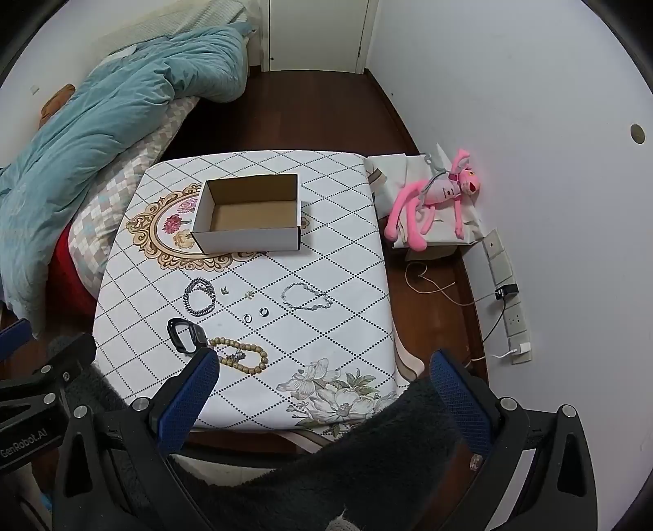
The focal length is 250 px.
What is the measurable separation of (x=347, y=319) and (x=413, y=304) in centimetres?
57.7

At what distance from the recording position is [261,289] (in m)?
0.406

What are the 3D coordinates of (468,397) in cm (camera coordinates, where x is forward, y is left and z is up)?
(7.2, -5.1, -4.3)

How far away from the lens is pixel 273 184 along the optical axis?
43.8 cm

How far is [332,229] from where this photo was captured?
18.31 inches

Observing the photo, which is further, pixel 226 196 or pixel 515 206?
pixel 515 206

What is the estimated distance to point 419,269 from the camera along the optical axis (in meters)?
0.954

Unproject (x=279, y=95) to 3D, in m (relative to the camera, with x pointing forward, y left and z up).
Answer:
(1.468, 0.329, 1.328)

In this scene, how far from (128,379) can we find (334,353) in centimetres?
36.6

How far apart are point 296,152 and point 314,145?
31.25 inches

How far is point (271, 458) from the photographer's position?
32.9 centimetres

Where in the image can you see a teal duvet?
(82, 134)

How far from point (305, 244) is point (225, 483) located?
0.437 meters

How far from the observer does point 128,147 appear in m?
0.483

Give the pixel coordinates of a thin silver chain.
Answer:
(306, 297)

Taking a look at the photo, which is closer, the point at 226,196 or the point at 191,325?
the point at 191,325

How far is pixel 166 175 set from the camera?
1.632 ft

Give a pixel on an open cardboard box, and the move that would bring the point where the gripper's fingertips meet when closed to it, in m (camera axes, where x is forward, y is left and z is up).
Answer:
(249, 216), offset (0.329, 0.144, 0.153)

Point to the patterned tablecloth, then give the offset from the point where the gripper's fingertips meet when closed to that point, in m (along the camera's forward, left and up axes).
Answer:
[334,286], offset (0.290, -0.016, 0.021)

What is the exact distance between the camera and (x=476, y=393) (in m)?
0.070

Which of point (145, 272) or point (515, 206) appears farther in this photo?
point (515, 206)

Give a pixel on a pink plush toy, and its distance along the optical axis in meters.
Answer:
[432,195], 0.813 meters

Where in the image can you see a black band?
(185, 334)
